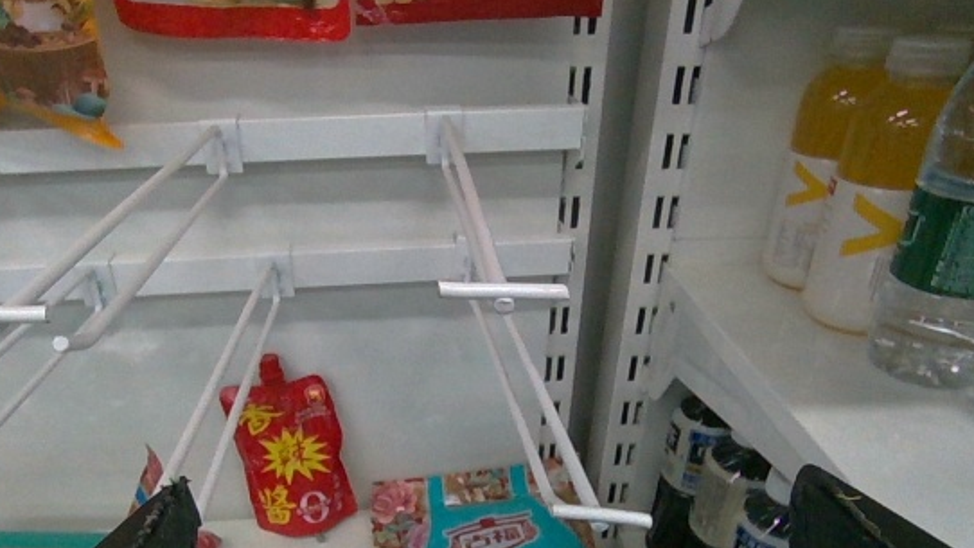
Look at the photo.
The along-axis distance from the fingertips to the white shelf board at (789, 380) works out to 0.296 metres.
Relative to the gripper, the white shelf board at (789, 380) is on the right.
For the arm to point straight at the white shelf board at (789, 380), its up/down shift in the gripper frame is 0.170 metres down.
